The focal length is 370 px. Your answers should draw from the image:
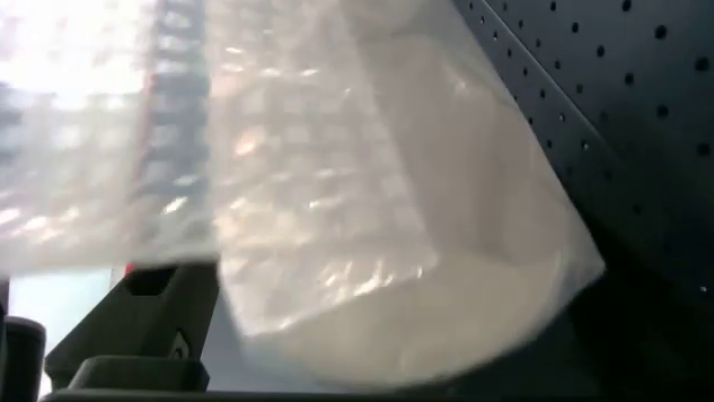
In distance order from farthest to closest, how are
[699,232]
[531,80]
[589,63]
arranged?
[531,80] > [589,63] > [699,232]

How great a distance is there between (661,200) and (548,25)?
0.131 m

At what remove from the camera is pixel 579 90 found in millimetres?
225

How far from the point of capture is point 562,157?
0.249 metres

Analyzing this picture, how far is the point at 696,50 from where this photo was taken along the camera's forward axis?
0.504ft

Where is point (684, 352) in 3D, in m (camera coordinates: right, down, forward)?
(0.163, 0.076, 0.183)

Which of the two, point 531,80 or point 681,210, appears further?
point 531,80

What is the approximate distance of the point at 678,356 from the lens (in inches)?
7.35

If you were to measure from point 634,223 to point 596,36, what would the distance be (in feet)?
0.344

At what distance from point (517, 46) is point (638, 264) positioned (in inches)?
6.80

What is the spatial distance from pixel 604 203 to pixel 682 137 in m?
0.062

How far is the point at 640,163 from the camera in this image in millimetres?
190

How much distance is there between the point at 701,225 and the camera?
0.165m

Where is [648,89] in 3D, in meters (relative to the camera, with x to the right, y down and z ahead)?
(0.141, -0.054, 0.177)

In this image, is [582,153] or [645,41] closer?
[645,41]

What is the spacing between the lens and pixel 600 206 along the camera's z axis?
0.728 ft

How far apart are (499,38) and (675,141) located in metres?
0.168

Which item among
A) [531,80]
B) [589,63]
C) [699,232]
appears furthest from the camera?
[531,80]

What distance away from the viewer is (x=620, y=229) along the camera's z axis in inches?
8.24

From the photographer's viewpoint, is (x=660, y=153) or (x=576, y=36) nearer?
(x=660, y=153)

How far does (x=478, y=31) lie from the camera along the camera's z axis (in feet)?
1.067

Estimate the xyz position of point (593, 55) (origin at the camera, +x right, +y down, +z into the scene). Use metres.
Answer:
(0.134, -0.082, 0.207)
